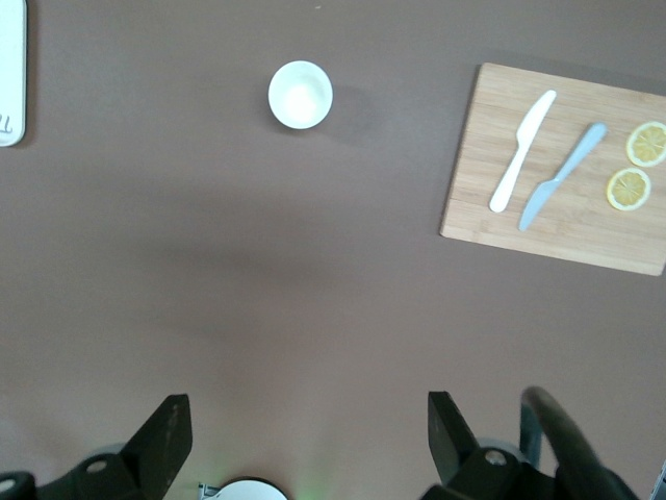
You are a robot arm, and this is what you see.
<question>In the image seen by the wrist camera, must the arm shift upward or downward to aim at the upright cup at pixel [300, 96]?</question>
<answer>up</answer>
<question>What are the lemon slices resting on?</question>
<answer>The lemon slices are on the wooden board.</answer>
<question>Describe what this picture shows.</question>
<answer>A camera view looking down on a grey-brown surface shows a small round white container, a wooden board holding two knives and two lemon slices, part of a white object at the left edge, and dark gripper parts at the bottom.</answer>
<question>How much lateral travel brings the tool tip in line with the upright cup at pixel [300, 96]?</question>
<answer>3.2 centimeters to the left</answer>
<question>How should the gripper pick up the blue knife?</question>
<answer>Grip it by its handle, the end nearer the lemon slices, and lift it gently without bumping the white knife beside it.</answer>
